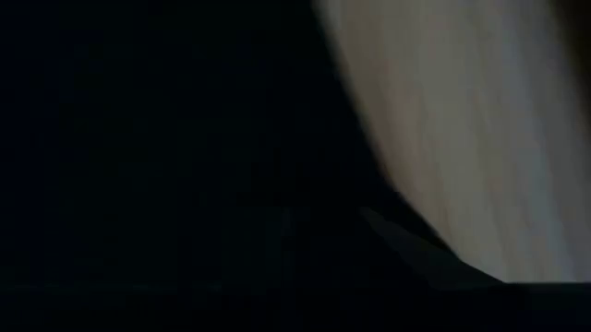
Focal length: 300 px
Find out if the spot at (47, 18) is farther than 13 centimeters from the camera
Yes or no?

Yes.

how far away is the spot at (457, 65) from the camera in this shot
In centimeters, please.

Approx. 22.1 centimeters.

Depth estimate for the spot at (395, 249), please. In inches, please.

Approx. 2.9 inches.

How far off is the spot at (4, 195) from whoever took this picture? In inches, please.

Approx. 6.4 inches.

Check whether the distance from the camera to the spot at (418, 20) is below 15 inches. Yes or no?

Yes.

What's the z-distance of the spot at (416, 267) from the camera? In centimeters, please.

Approx. 6.5 centimeters.

